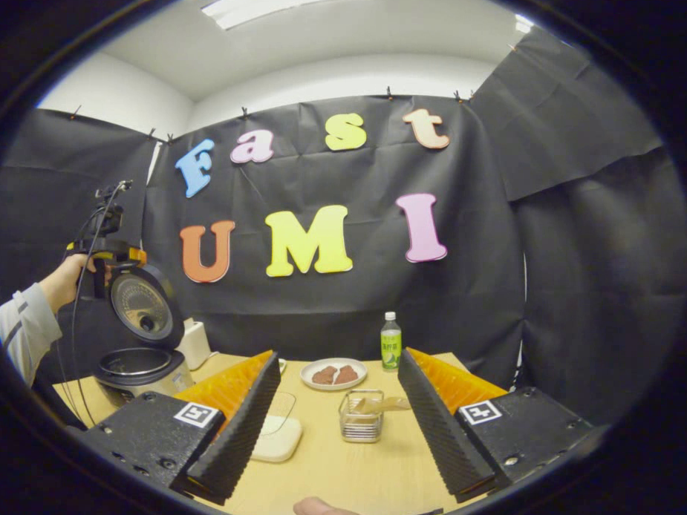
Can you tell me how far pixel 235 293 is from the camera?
928 mm

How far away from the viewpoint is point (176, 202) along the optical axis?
1003 mm

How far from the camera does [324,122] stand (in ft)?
3.37

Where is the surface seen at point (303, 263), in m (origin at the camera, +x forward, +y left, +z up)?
(0.943, 0.157, -0.025)

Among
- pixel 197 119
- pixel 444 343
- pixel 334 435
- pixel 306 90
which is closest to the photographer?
pixel 334 435

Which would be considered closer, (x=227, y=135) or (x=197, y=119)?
(x=227, y=135)

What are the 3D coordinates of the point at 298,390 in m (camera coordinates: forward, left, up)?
(0.546, 0.113, -0.404)

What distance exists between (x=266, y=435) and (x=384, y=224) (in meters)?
0.87

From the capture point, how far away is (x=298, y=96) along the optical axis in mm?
1073

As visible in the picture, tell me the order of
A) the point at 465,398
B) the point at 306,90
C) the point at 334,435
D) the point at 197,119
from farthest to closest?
1. the point at 197,119
2. the point at 306,90
3. the point at 334,435
4. the point at 465,398

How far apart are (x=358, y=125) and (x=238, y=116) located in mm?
720

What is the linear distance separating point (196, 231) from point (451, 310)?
3.913ft

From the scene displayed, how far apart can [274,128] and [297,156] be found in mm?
271

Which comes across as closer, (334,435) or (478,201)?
(334,435)

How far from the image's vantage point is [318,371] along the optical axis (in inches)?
26.13

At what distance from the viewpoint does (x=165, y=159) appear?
1052 mm

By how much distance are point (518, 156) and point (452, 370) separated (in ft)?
3.60

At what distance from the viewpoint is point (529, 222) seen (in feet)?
2.54

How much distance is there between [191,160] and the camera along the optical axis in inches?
40.83

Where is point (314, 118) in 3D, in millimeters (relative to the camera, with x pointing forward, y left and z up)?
(1037, 135, 810)

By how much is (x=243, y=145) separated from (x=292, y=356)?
3.811 ft

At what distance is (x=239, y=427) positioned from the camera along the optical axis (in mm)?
64

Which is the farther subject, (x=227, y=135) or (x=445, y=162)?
(x=227, y=135)
